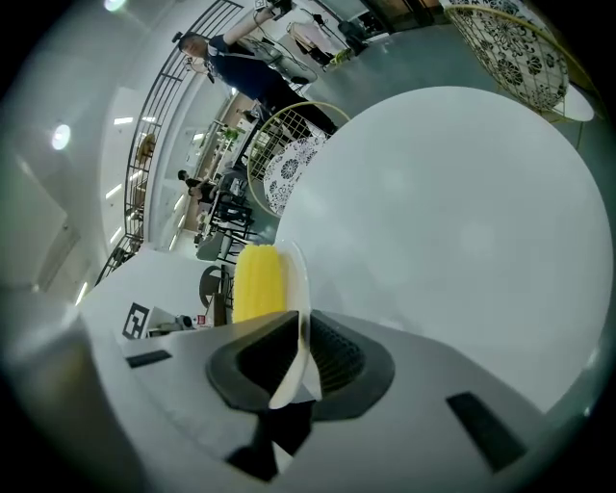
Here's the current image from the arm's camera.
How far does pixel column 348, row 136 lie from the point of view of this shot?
About 23.2cm

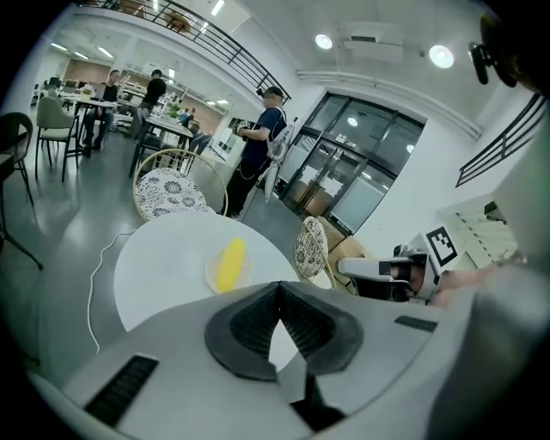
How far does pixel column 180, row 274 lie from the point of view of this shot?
About 22.8cm

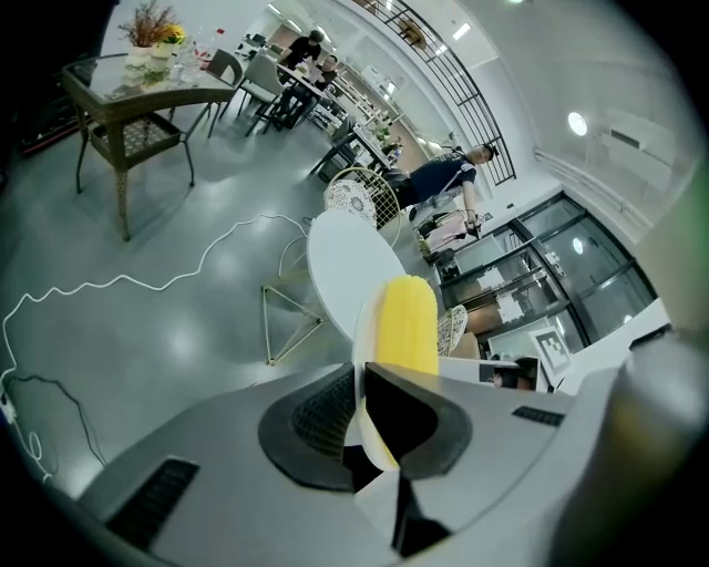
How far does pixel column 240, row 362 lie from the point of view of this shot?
About 64.1cm

